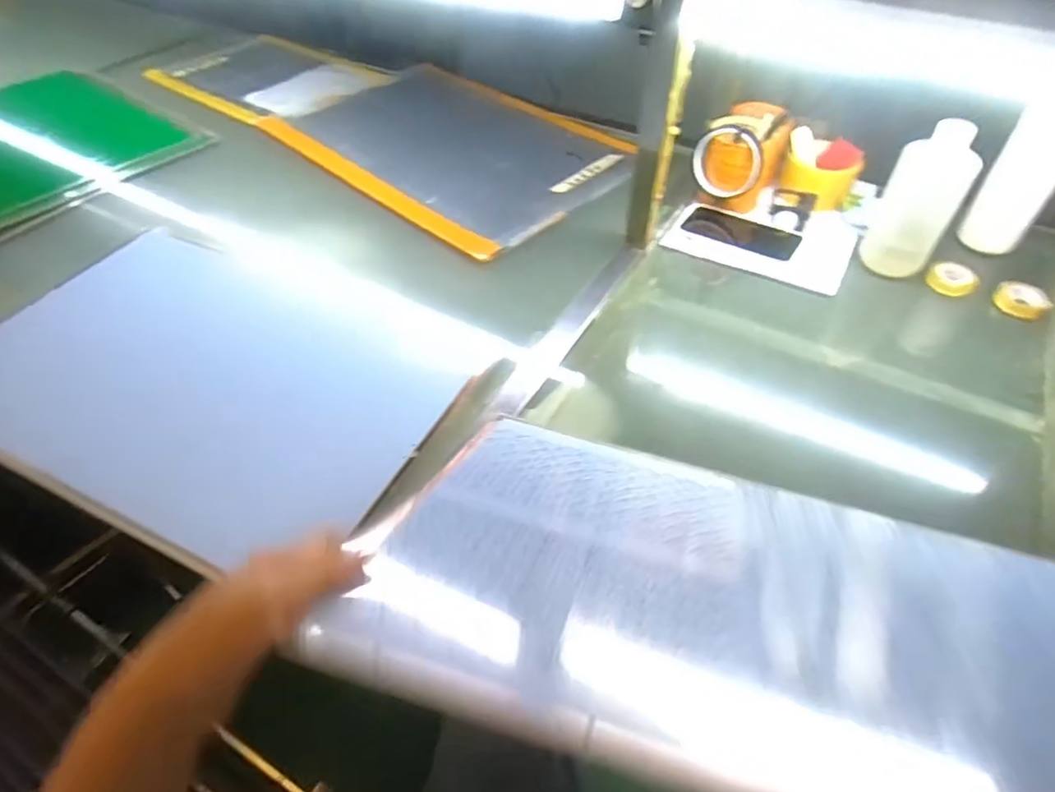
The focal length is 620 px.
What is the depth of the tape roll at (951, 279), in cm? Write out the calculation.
Edges: (926, 272), (977, 287)
Physical size ≈ 6.2 cm
Size in pixels = √((977 - 926)² + (287 - 272)²) = 53 px
Distance from the camera = focal length × physical size / size in pixels = 620 × 6.2 / 53 = 72.5 cm
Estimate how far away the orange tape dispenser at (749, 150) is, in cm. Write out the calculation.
Edges: (763, 101), (718, 207)
Physical size ≈ 15.1 cm
Size in pixels = √((763 - 718)² + (207 - 101)²) = 115 px
Distance from the camera = focal length × physical size / size in pixels = 620 × 15.1 / 115 = 81.4 cm
